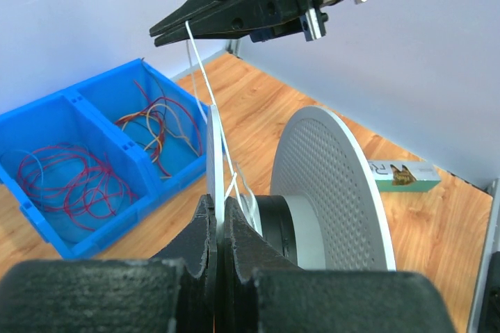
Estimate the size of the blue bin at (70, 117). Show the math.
Physical size: about 30.4 cm
Edges: (19, 201), (175, 83)
Apparent size = sqrt((175 - 19)^2 + (201 - 83)^2) = 196 px
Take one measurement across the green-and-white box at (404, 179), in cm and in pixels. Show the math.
Physical size: about 6.0 cm
Edges: (404, 160), (404, 191)
Apparent size = 191 - 160 = 31 px
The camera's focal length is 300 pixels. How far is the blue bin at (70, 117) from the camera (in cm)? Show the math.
Depth = focal length * physical size / apparent size = 300 * 30.4 / 196 = 46.5 cm
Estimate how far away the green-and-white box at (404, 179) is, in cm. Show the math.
Depth = focal length * physical size / apparent size = 300 * 6.0 / 31 = 58.1 cm
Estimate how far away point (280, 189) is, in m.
0.226
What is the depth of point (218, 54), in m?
0.850
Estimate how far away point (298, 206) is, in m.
0.175
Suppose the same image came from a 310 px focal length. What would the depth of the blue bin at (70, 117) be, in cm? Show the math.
Depth = focal length * physical size / apparent size = 310 * 30.4 / 196 = 48.1 cm
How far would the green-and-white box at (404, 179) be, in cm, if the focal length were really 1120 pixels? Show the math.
Depth = focal length * physical size / apparent size = 1120 * 6.0 / 31 = 216.8 cm
